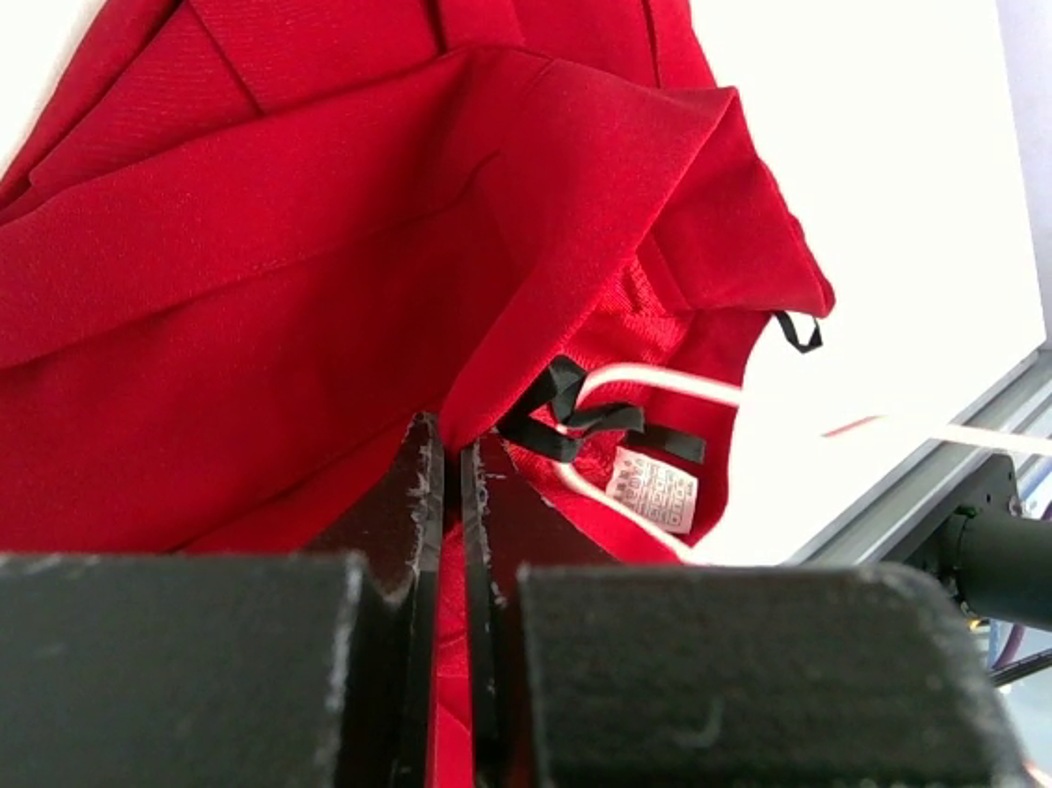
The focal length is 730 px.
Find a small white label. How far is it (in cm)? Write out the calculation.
Pixel: (649, 485)
Opposite edges: (612, 475), (693, 508)
Size in pixels = sqrt((693 - 612)^2 + (508 - 475)^2) = 87 px
Real size: about 3.1 cm
Distance = focal length * real size / size in pixels = 730 * 3.1 / 87 = 26.0 cm
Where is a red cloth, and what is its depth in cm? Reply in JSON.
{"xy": [368, 155], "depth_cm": 19.3}
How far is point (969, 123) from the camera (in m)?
0.523
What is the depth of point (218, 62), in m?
0.167
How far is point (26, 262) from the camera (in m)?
0.157
